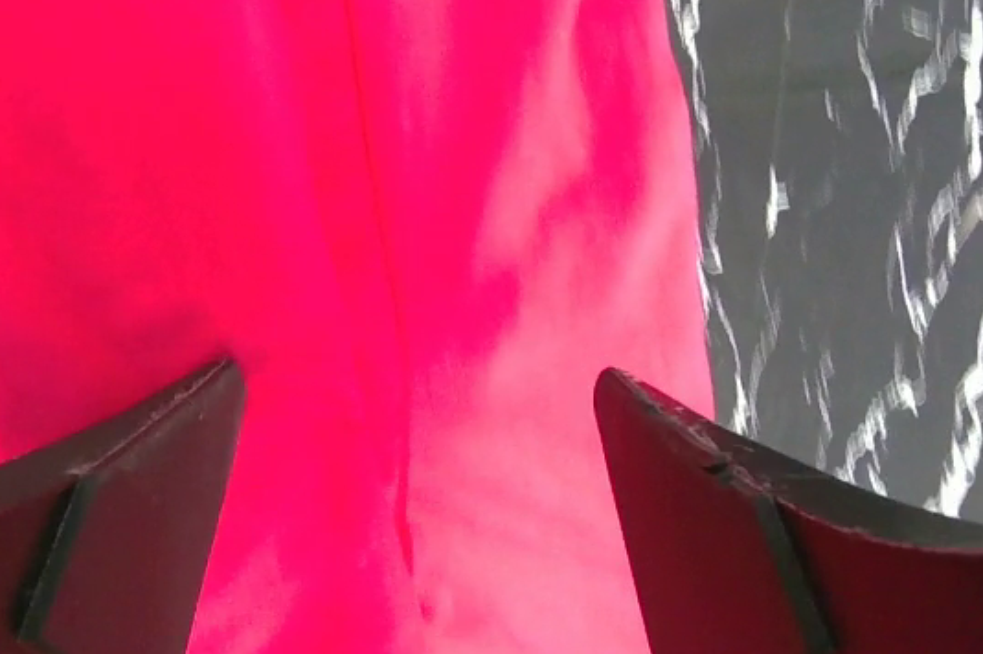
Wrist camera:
Compared with the fingertips, the red cloth at (324, 112) sits off to the side by 2 centimeters to the left.
The red cloth at (324, 112) lies at roughly 15 centimeters from the camera.
